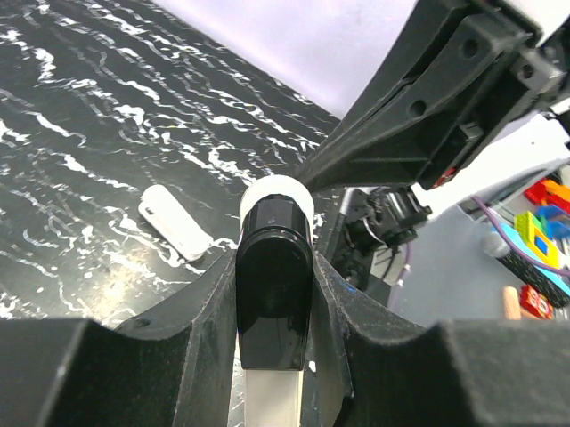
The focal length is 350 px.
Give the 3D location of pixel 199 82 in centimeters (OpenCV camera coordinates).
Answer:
(-14.1, -23.8, 61.6)

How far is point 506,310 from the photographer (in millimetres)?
671

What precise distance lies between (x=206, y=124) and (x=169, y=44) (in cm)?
18.2

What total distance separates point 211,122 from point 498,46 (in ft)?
1.632

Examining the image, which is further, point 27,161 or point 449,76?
point 27,161

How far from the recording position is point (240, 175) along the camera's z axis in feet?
1.846

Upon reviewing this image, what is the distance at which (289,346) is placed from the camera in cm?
13.4

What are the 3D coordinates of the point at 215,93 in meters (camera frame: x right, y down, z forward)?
(-0.111, -0.218, 0.620)

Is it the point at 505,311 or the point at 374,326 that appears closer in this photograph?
the point at 374,326

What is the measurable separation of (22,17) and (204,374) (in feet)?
2.221

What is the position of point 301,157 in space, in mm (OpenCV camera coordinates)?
(42, -106, 636)

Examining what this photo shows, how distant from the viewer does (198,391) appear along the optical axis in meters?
0.073

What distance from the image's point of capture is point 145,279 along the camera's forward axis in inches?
16.99

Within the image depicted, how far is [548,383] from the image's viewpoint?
3.2 centimetres

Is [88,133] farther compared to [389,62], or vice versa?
[88,133]

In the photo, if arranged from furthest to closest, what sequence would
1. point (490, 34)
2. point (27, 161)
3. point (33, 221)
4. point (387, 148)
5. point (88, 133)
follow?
1. point (88, 133)
2. point (27, 161)
3. point (33, 221)
4. point (387, 148)
5. point (490, 34)

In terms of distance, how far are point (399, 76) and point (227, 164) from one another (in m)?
0.411

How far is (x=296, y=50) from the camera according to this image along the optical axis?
682mm

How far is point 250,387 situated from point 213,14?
72.1cm

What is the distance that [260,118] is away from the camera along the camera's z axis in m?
0.637

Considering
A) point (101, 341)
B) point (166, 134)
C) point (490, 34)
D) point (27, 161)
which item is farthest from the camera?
point (166, 134)

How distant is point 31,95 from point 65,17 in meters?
0.178

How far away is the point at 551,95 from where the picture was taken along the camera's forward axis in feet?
0.651
